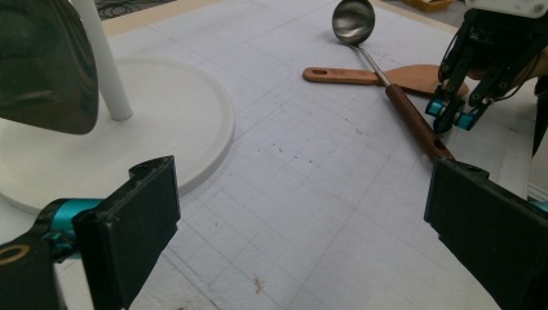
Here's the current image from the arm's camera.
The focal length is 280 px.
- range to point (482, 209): 74mm
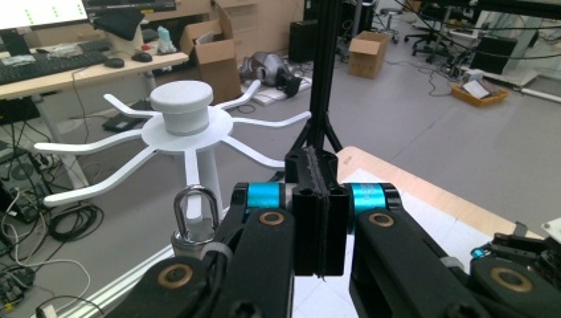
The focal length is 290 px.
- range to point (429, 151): 1955mm
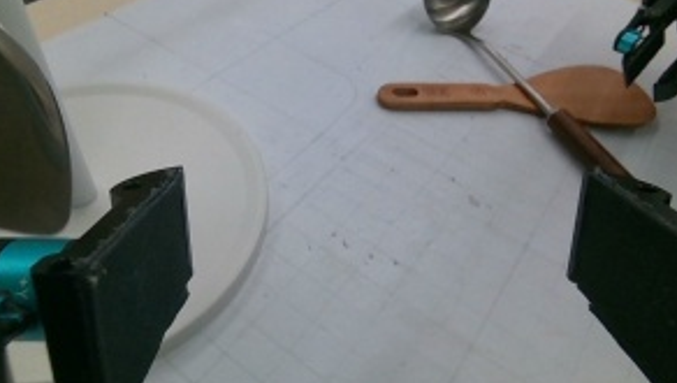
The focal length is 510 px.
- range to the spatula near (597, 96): 401mm
